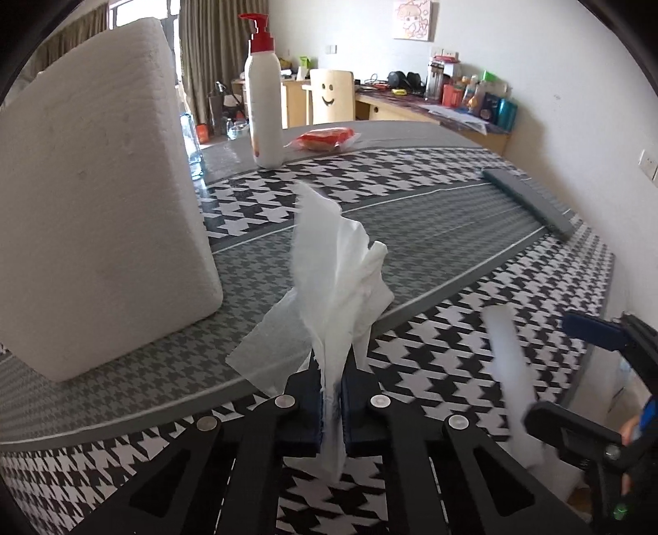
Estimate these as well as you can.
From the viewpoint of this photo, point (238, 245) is 18.8 cm away.
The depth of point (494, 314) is 15.2 cm.
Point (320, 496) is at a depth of 8.6 cm.
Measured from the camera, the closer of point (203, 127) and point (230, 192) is point (230, 192).
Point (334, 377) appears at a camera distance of 9.4 cm.
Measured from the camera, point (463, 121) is 63.6 cm away.
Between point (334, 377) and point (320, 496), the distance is 6.2 cm.
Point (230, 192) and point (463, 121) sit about 82.4 cm from each other.
